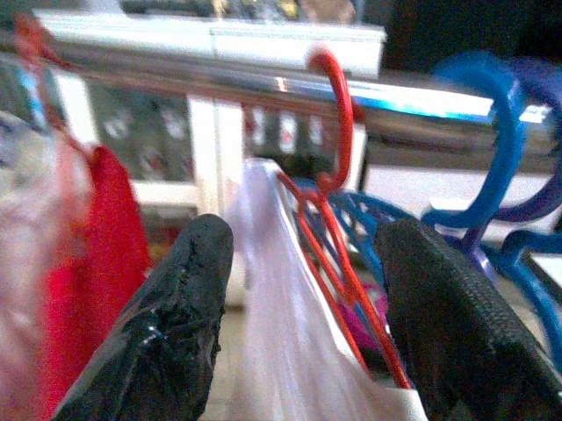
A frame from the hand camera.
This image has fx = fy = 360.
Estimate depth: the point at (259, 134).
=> I'd estimate 90.2 centimeters.
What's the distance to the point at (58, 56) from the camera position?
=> Approximately 18.9 centimeters.
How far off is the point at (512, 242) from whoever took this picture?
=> Depth: 13.8 centimeters.
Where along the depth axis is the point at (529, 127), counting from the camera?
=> The depth is 11.3 centimeters.
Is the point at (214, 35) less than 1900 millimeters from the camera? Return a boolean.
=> true
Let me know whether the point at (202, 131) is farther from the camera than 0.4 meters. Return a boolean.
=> true
